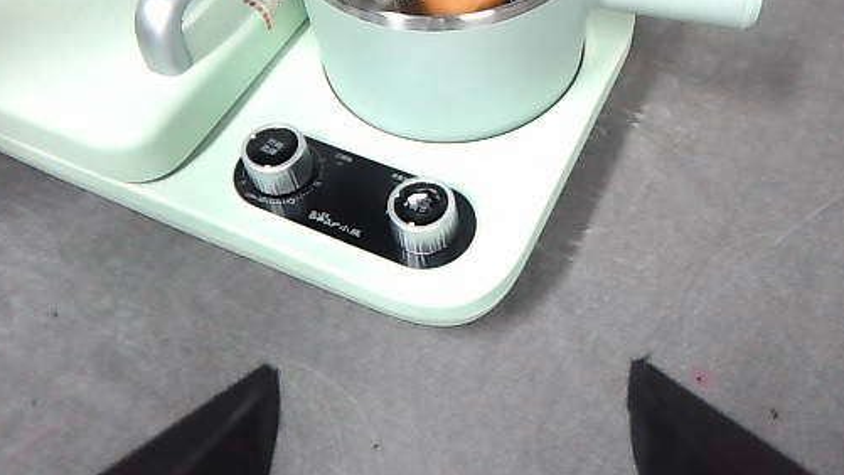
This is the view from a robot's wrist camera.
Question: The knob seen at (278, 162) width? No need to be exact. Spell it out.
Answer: thirty-two millimetres

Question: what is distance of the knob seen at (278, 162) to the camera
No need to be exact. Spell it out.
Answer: three hundred seventy-eight millimetres

